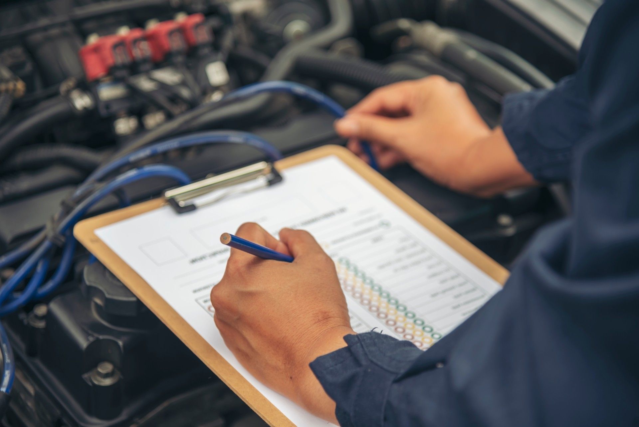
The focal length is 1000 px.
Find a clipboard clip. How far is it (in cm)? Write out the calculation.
Location: (223, 187)
Edges: (168, 203), (278, 172)
Span in pixels = √((278 − 168)² + (203 − 172)²) = 114 px
Actual span ≈ 10.1 cm
Depth = focal length × actual span / span in pixels = 1000 × 10.1 / 114 = 88.6 cm
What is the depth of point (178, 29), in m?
1.025
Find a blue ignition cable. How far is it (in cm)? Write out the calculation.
Location: (184, 144)
Edges: (75, 192), (273, 146)
Span in pixels = √((273 − 75)² + (192 − 146)²) = 203 px
Actual span ≈ 18.2 cm
Depth = focal length × actual span / span in pixels = 1000 × 18.2 / 203 = 89.7 cm
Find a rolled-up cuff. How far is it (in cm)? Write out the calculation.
Location: (530, 137)
Edges: (511, 94), (555, 181)
Span in pixels = √((555 − 511)² + (181 − 94)²) = 97 px
Actual span ≈ 9.1 cm
Depth = focal length × actual span / span in pixels = 1000 × 9.1 / 97 = 93.8 cm
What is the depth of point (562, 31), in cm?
111.6
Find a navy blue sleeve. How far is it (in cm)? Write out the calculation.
Location: (550, 123)
Edges: (528, 171), (592, 31)
Span in pixels = √((592 − 528)² + (171 − 31)²) = 154 px
Actual span ≈ 14.1 cm
Depth = focal length × actual span / span in pixels = 1000 × 14.1 / 154 = 91.6 cm
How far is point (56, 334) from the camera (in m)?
0.809
